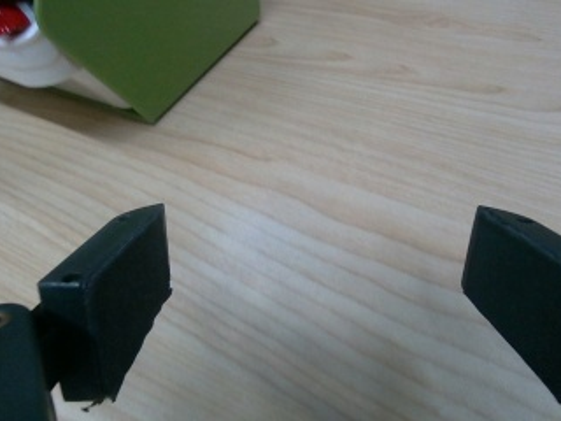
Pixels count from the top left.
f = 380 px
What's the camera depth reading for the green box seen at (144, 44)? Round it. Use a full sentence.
In this image, the depth of the green box seen at (144, 44) is roughly 17 cm.
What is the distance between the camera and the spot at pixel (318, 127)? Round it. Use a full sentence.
From where the picture was taken, the spot at pixel (318, 127) is about 19 cm away.
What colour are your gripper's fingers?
Black
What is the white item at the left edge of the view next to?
A green box-like object
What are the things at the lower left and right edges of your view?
Your gripper's fingers
